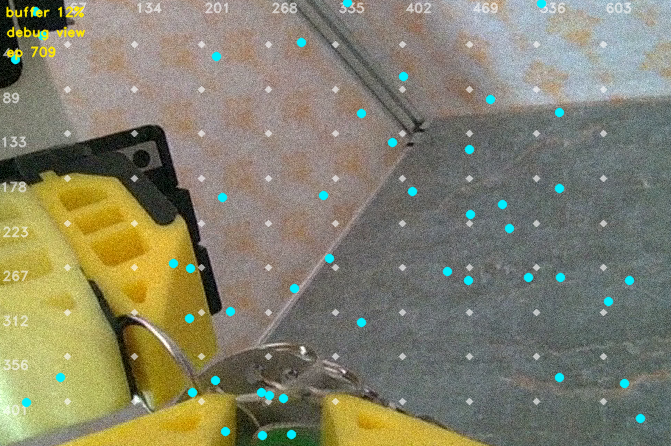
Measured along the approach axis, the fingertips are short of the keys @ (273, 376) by fourteen millimetres.
